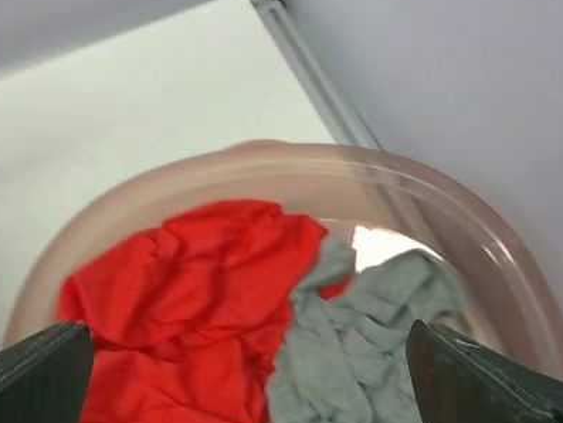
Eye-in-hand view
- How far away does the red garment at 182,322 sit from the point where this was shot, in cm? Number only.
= 47.9
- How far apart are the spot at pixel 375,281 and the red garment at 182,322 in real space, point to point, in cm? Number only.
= 17.5
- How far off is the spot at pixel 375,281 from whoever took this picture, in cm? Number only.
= 50.4
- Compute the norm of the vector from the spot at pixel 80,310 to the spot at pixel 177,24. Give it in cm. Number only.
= 42.3
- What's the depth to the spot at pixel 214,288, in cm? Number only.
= 49.0
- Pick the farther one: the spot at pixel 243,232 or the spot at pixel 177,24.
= spot at pixel 177,24
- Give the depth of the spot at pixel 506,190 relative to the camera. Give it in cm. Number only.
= 47.9
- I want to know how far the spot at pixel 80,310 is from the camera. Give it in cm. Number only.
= 44.9
